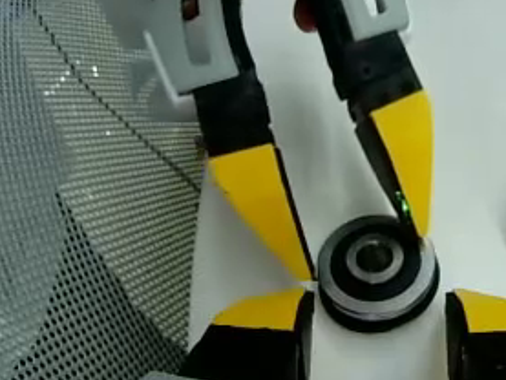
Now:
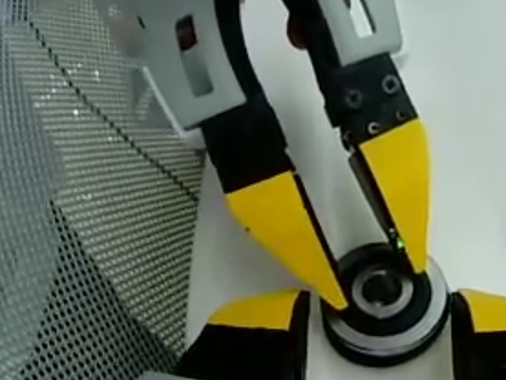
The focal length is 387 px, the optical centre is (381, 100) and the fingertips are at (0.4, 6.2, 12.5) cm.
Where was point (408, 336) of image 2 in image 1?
[398, 301]
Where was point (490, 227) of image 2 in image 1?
[479, 204]
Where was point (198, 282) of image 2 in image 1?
[200, 273]
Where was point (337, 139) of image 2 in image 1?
[343, 112]
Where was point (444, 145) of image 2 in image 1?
[438, 127]
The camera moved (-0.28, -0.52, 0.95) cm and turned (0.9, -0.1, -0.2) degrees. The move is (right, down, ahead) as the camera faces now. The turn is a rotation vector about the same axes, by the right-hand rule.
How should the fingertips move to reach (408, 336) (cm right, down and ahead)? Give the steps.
Match in image 1: (398, 301)
Lens distortion: too large to triangulate
Depth by eye ≈ 10.1 cm
Right of the camera ≈ 0.8 cm
Down from the camera ≈ 7.1 cm
Offset = (right, down, depth) - fingertips = (0.8, 7.1, 10.1) - (0.4, 6.2, 12.5) = (0.4, 0.9, -2.4) cm
Would closing now pinch that exact spot? yes
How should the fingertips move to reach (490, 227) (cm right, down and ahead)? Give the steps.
Match in image 1: (479, 204)
Lens distortion: too large to triangulate
Depth by eye ≈ 15.2 cm
Right of the camera ≈ 4.6 cm
Down from the camera ≈ 5.3 cm
Offset = (right, down, depth) - fingertips = (4.6, 5.3, 15.2) - (0.4, 6.2, 12.5) = (4.2, -0.9, 2.7) cm
Would closing now pinch that exact spot? no
